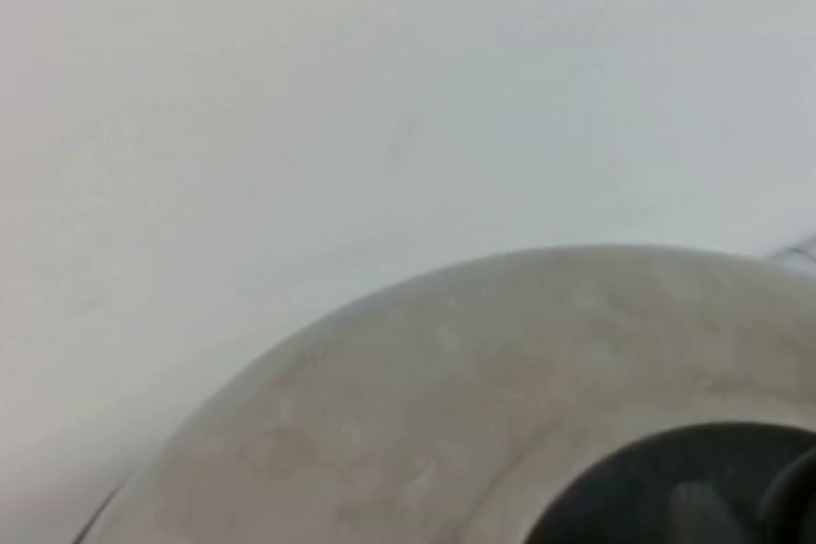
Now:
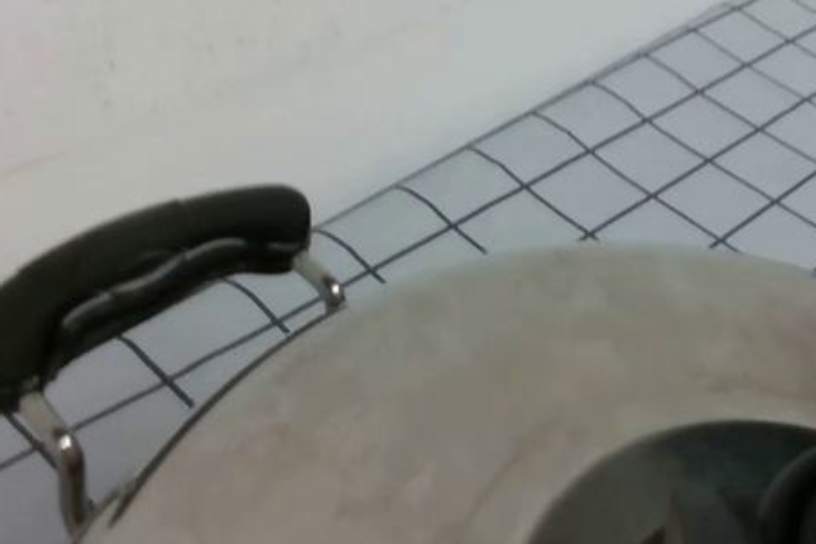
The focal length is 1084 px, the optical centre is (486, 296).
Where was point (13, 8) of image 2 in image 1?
[463, 197]
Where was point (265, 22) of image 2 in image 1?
[588, 205]
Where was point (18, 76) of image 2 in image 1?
[458, 234]
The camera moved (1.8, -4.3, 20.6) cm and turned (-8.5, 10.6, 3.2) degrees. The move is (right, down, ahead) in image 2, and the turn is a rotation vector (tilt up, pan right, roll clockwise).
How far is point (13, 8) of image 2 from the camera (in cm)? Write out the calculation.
Match in image 1: (463, 197)
Lens distortion: small
Corrected for the turn = (463, 197) rotated by (8.5, -10.6, -3.2) degrees = (245, 34)
Parallax in x = 245 − 13 = 232 px
Pixels from centre = 245 − 486 = -241 px
Depth = (focal length × move right − pixels from centre × move ahead) / parallax = (1084 × 1.8 − (-241) × 20.6) / 232 = (1951.2 − (-4964.6)) / 232 = 6915.8 / 232 = 29.8 cm
